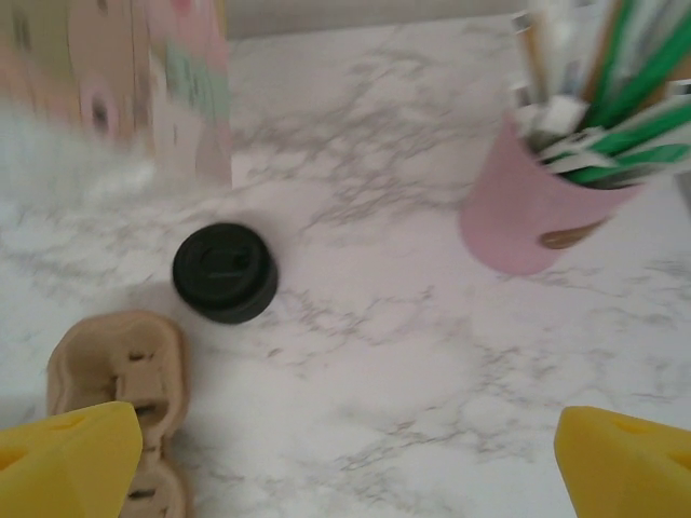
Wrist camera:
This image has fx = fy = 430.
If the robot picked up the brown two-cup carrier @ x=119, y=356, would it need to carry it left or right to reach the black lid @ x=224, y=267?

right

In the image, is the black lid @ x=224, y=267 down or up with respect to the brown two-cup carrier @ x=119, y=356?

up

